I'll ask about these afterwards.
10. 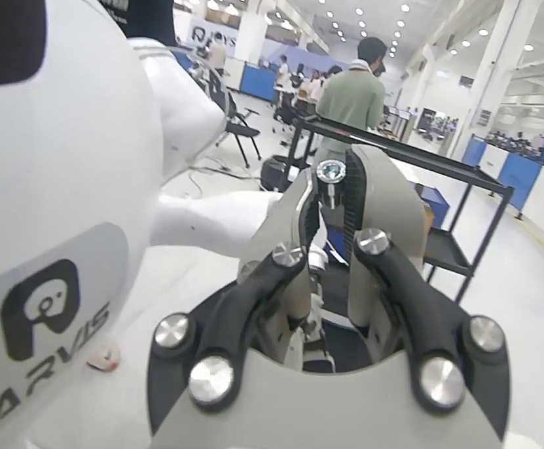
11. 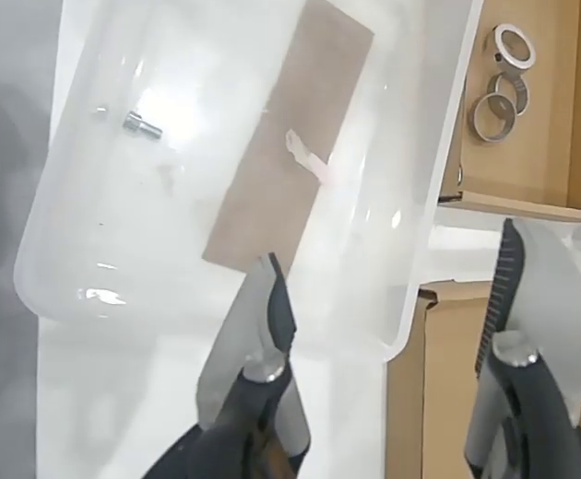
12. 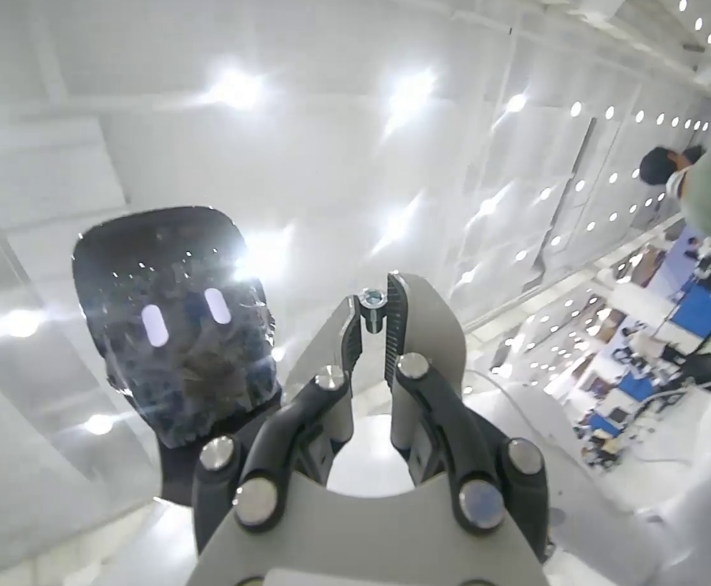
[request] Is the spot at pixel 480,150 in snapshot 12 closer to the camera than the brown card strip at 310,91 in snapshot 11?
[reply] no
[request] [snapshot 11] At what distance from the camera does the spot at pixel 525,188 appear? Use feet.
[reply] 1.4ft
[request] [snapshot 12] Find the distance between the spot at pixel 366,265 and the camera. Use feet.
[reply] 14.6ft
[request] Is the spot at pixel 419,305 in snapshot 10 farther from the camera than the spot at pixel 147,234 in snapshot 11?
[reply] no
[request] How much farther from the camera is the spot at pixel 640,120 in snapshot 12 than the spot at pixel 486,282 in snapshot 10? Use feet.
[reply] 5.9ft
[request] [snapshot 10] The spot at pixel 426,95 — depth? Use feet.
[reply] 18.3ft
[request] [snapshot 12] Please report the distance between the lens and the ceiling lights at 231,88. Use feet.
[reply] 9.5ft
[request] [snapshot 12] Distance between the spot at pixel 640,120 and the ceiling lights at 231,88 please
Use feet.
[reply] 20.0ft
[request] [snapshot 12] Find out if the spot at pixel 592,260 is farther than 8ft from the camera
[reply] yes
